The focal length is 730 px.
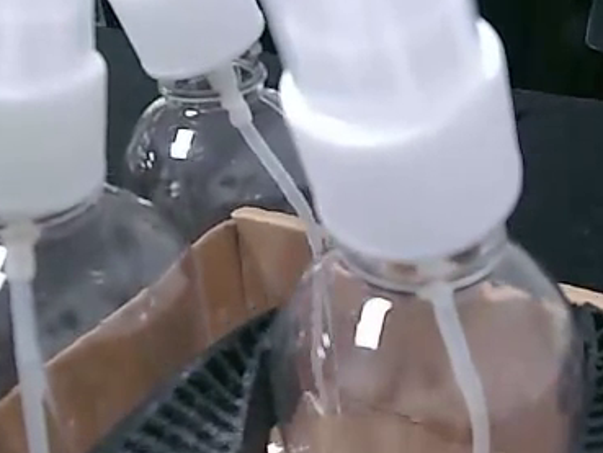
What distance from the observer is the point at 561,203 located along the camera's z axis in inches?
9.98

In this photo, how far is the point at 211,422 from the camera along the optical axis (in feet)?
0.33

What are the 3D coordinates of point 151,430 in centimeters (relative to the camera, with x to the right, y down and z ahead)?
(-1.9, 2.6, 10.0)

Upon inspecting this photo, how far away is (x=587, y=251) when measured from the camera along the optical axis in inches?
9.11

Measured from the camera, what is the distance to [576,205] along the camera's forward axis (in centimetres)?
25.2

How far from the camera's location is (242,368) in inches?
4.30

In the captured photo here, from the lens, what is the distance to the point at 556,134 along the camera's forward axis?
290 mm

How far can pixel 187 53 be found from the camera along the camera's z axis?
0.12m

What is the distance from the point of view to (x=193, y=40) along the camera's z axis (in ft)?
0.39

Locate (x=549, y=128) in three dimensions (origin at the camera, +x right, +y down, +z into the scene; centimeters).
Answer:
(10.2, -4.1, 29.4)

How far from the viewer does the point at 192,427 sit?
0.328ft
